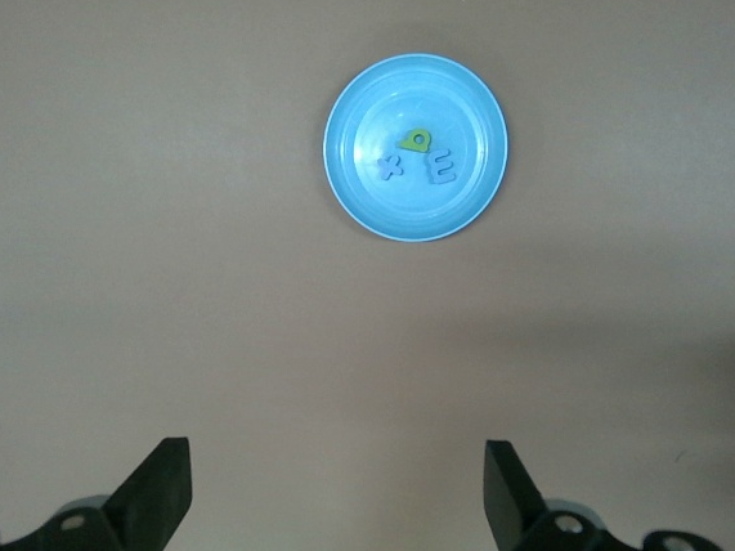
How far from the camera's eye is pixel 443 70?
529 millimetres

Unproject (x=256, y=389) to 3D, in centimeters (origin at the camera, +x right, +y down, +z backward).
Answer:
(-13.8, 14.3, -62.3)

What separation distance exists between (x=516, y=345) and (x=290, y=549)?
1.321 ft

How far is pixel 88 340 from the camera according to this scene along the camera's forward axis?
62.7 cm

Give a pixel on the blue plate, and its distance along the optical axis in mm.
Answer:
(354, 192), 561 mm

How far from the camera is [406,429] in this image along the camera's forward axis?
619mm

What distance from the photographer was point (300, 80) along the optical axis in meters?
0.56

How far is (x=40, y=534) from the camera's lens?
0.10 m

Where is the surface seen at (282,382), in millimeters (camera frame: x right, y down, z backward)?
(-105, 134, -619)

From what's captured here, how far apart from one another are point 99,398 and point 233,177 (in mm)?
338

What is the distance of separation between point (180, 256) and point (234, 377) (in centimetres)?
16.3

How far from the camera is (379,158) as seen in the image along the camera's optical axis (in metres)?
0.56

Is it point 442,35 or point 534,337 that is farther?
point 534,337

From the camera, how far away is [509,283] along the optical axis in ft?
1.91

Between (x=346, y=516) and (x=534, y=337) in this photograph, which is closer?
(x=534, y=337)

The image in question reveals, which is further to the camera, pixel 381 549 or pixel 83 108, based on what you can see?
pixel 381 549

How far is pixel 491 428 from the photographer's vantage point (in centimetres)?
61.1

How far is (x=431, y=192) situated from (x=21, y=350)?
21.87 inches
